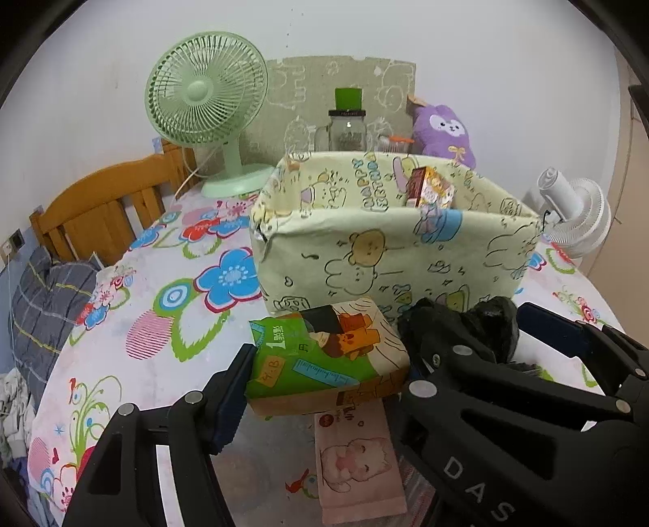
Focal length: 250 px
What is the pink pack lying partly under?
The green and brown pack
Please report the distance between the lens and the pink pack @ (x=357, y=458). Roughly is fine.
0.10 meters
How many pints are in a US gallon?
There are 8 pints in a US gallon.
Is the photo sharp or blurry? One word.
Sharp
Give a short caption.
Fabric basket and fans on a floral-covered table
